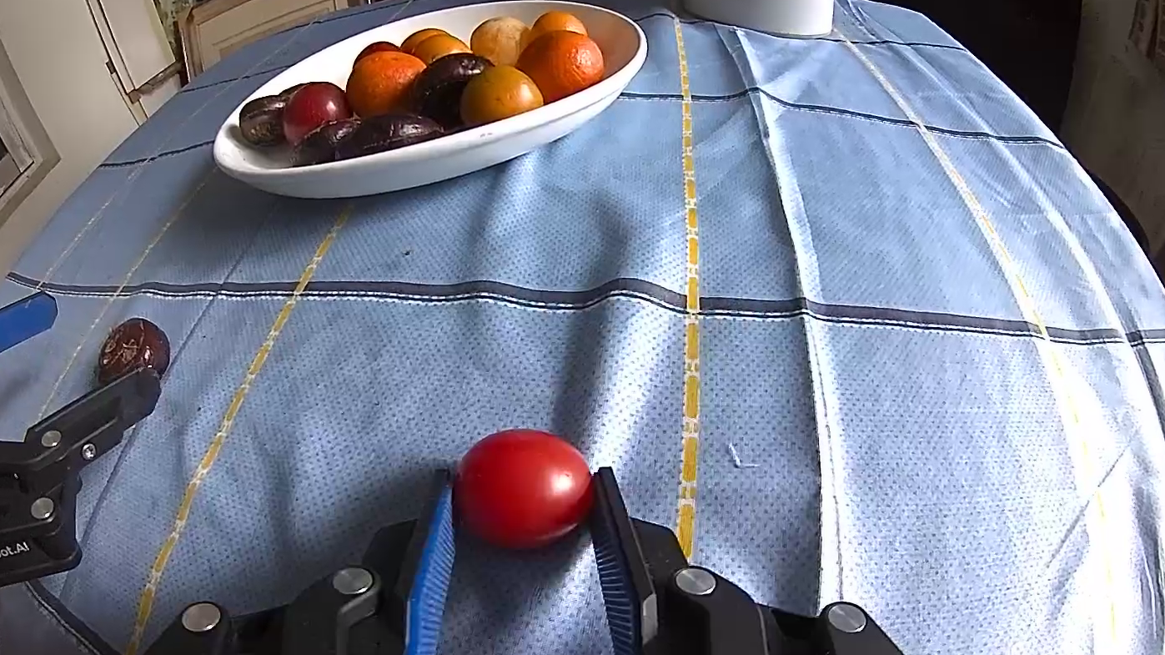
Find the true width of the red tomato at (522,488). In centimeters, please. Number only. 3.2
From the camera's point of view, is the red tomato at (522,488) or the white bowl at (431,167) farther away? white bowl
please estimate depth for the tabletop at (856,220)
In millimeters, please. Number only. 177
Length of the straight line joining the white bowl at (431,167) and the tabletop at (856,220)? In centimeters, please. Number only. 17.7
